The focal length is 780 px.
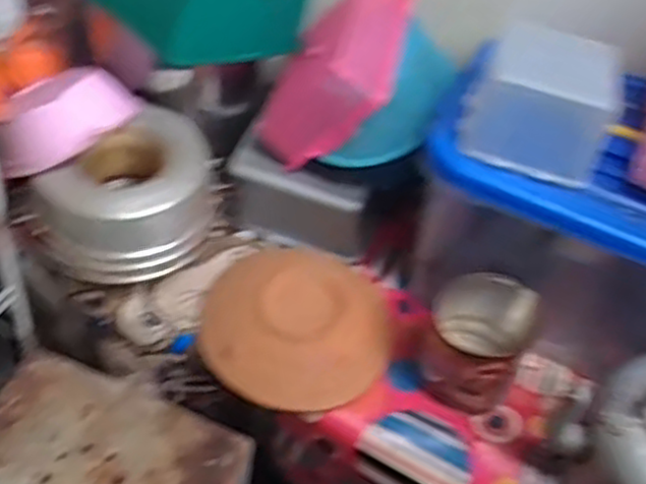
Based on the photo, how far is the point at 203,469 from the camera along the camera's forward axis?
1208 millimetres

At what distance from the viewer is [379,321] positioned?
123.0 centimetres

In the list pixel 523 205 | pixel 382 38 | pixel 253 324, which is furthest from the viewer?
pixel 382 38

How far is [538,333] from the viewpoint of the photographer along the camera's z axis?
1218 millimetres

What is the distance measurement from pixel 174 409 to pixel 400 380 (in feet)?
1.270

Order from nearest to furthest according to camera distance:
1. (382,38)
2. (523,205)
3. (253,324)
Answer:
(523,205)
(253,324)
(382,38)

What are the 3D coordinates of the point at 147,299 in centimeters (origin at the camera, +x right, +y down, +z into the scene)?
(-27.5, 9.0, 120.5)

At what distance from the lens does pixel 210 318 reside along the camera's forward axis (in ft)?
3.863

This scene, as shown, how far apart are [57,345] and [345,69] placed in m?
0.735

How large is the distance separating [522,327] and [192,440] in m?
0.561

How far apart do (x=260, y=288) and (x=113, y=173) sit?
28.6 cm

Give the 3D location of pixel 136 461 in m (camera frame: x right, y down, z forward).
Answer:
(-0.305, 0.359, 1.261)

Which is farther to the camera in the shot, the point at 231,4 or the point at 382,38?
the point at 382,38

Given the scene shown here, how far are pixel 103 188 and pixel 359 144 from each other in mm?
389

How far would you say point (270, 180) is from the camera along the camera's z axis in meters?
1.277

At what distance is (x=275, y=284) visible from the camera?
45.60 inches

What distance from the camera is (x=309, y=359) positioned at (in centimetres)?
113.2

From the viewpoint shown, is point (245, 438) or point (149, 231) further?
point (245, 438)

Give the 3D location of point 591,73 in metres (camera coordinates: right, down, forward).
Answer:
(0.374, -0.235, 1.101)

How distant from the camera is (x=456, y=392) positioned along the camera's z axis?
1145 millimetres

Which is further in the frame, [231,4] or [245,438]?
[245,438]

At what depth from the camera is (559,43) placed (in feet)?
3.473

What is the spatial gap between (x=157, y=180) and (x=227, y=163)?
0.155 metres
